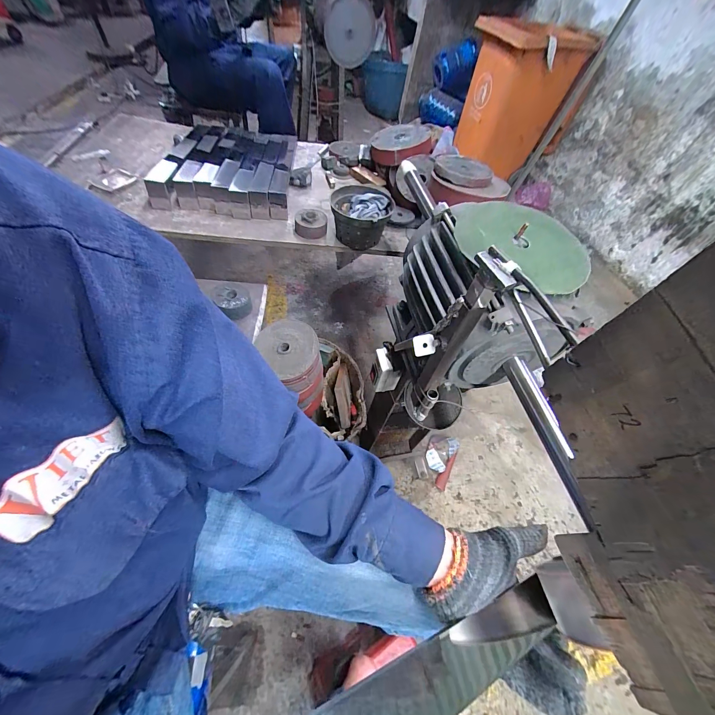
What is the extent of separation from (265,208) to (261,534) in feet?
2.808

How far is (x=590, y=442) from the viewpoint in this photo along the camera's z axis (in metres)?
0.243

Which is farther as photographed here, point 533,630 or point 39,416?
point 533,630

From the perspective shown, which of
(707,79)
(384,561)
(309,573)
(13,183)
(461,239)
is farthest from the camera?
(707,79)

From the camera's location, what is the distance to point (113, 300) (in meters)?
0.171

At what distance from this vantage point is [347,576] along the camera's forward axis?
35.5 cm

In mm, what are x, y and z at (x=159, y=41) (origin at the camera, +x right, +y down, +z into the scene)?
(-886, -1417, 1365)

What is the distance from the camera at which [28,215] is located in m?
0.140

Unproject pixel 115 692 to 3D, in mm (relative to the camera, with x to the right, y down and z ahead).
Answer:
(-223, 309, 280)

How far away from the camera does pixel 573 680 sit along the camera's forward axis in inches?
11.75

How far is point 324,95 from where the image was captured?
6.707 ft

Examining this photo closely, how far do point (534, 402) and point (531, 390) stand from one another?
1.9cm

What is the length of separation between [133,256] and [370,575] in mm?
387

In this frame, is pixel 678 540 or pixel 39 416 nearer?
pixel 39 416

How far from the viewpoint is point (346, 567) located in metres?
0.358

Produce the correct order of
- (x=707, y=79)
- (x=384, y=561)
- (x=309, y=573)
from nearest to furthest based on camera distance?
(x=384, y=561) → (x=309, y=573) → (x=707, y=79)

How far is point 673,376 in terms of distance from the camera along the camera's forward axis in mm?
187

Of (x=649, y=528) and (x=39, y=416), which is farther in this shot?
(x=649, y=528)

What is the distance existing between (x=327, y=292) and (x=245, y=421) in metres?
1.554

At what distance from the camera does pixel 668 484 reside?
193 mm

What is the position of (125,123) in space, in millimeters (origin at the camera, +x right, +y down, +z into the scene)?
(-871, -882, 1145)

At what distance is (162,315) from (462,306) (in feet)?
0.955

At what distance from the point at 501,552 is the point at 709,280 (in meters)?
0.301
